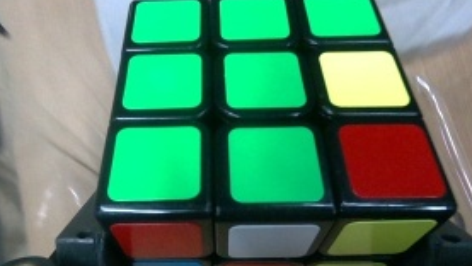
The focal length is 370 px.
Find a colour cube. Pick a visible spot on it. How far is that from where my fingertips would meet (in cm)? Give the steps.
Where the fingertips would meet: pixel (239, 205), depth ≈ 11.2 cm
Colour cube: pixel (273, 183), depth ≈ 6.5 cm
Forward = object depth − fingertip depth = 6.5 − 11.2 = -4.7 cm
Right of the fingertips ≈ 0.2 cm
Down from the fingertips ≈ -0.7 cm
Distance = √(forward² + right² + down²) = √((-4.7)² + 0.2² + (-0.7)²) = 4.8 cm
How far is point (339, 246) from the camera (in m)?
0.072
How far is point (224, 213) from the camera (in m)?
0.063
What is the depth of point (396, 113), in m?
0.070
